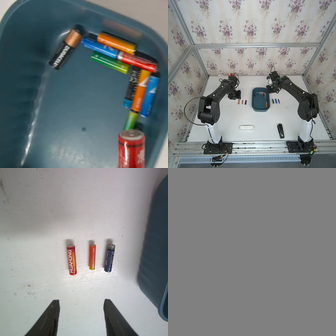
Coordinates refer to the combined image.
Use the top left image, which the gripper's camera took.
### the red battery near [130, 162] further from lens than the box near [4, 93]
No.

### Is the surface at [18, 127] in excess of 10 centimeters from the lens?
Yes.

